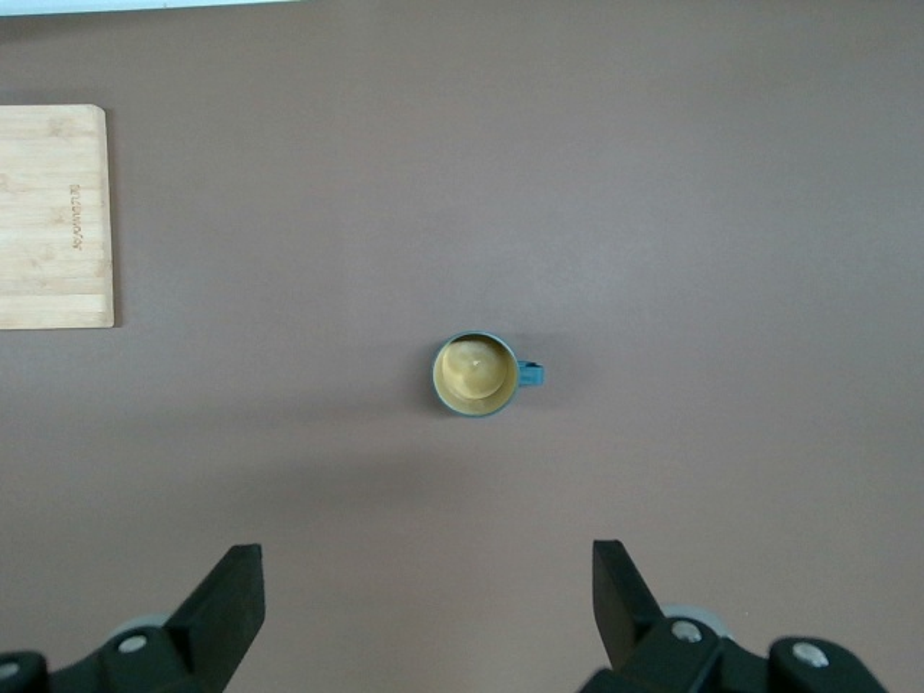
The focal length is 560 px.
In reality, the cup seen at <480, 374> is 0.090 m wide.
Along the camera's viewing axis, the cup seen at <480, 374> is 0.614 m out.
